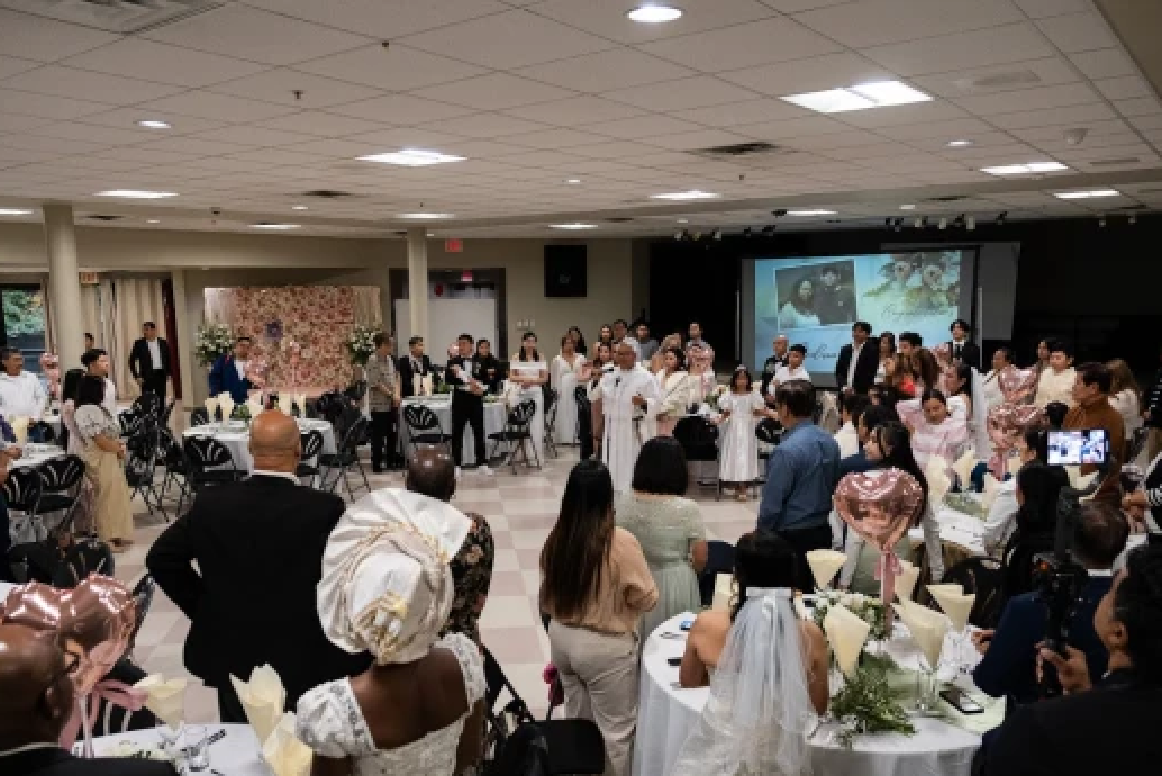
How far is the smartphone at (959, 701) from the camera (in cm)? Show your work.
Opposite edges: (943, 685), (982, 713)
Actual size across the view ≈ 14.9 cm
Apparent size = √((982 - 943)² + (713 - 685)²) = 48 px
Focal length ≈ 900 px
Distance from the camera = focal length · actual size / apparent size = 900 · 14.9 / 48 = 279.4 cm
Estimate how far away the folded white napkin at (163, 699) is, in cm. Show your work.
Opposite edges: (133, 687), (187, 687)
Actual size across the view ≈ 14.2 cm
Apparent size = 187 - 133 = 54 px
Distance from the camera = focal length · actual size / apparent size = 900 · 14.2 / 54 = 236.7 cm
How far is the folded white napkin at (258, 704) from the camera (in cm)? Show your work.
Opposite edges: (233, 675), (263, 743)
Actual size across the view ≈ 18.8 cm
Apparent size = √((263 - 233)² + (743 - 675)²) = 74 px
Distance from the camera = focal length · actual size / apparent size = 900 · 18.8 / 74 = 228.6 cm
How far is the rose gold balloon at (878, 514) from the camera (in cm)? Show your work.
Opposite edges: (833, 507), (923, 507)
Actual size across the view ≈ 31.4 cm
Apparent size = 923 - 833 = 90 px
Distance from the camera = focal length · actual size / apparent size = 900 · 31.4 / 90 = 314.0 cm
